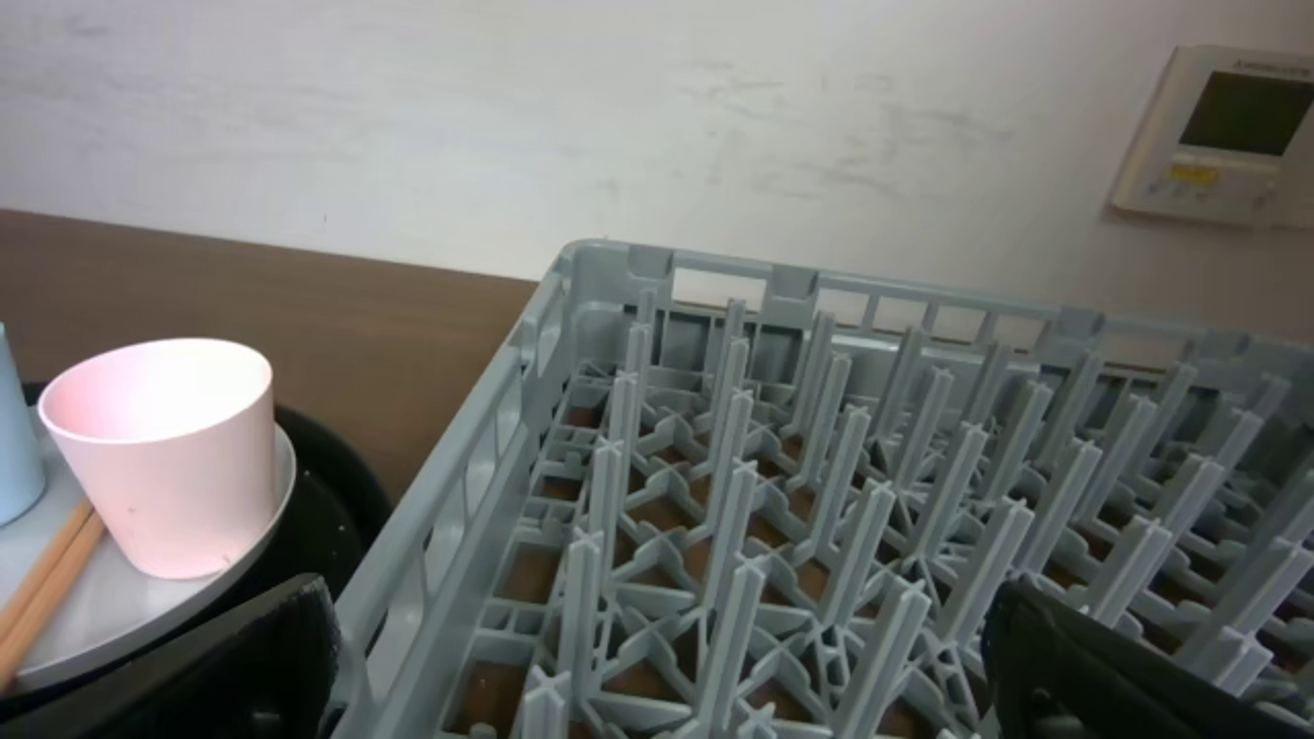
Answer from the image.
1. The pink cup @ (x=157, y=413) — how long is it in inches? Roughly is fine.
I'd say 4 in.
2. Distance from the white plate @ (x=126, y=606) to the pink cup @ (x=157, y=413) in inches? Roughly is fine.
approx 3 in
